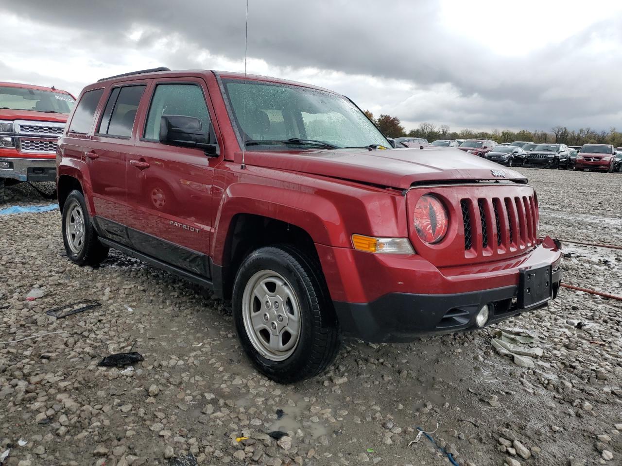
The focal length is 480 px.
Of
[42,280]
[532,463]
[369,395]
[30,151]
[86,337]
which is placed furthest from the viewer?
[30,151]

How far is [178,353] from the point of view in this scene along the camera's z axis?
317 cm

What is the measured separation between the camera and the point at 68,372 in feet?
9.40

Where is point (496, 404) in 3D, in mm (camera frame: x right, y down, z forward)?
(1067, 989, 2736)

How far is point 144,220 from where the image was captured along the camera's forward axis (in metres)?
3.76

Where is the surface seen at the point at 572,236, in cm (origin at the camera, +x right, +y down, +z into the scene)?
(405, 6, 735)

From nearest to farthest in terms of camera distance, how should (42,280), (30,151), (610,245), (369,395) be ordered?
1. (369,395)
2. (42,280)
3. (610,245)
4. (30,151)

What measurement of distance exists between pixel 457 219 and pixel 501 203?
1.34ft

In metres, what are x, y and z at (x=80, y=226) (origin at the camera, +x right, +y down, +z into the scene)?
(-2.38, -0.06, 4.92)

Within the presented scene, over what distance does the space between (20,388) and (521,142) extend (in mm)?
39794

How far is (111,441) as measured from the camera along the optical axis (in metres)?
2.27

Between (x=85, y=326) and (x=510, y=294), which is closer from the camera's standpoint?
(x=510, y=294)

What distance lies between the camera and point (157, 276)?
185 inches

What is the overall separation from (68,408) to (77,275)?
247 cm

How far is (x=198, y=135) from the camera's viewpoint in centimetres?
309

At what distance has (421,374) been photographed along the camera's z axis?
9.98 feet

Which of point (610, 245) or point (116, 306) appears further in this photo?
point (610, 245)

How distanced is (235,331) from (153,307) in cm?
116

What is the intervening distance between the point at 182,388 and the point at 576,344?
2831 millimetres

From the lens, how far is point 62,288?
433 cm

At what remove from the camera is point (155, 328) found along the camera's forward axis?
3551mm

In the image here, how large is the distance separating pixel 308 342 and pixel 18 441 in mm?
1456

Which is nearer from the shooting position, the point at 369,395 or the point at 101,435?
the point at 101,435
